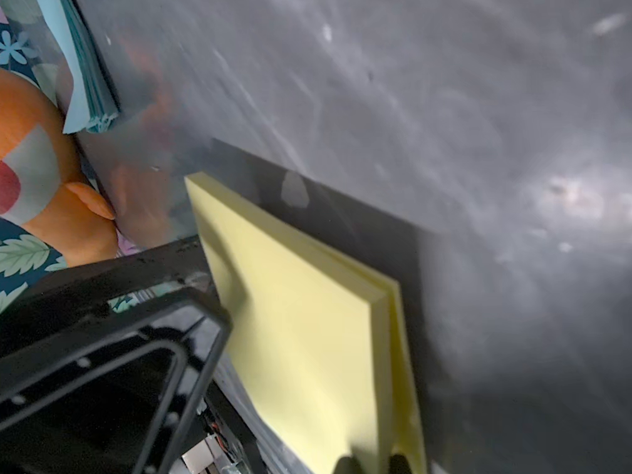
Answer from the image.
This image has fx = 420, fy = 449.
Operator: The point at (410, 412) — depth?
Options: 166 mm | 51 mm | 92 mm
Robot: 92 mm
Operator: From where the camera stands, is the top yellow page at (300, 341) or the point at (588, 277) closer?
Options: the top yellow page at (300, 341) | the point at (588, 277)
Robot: the point at (588, 277)
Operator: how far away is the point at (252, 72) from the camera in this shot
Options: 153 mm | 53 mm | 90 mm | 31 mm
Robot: 90 mm
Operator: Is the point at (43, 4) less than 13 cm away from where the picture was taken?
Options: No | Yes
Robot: No
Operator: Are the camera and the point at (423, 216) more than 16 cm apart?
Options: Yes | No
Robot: No
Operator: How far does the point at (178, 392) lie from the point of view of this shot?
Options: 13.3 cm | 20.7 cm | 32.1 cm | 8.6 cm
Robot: 13.3 cm
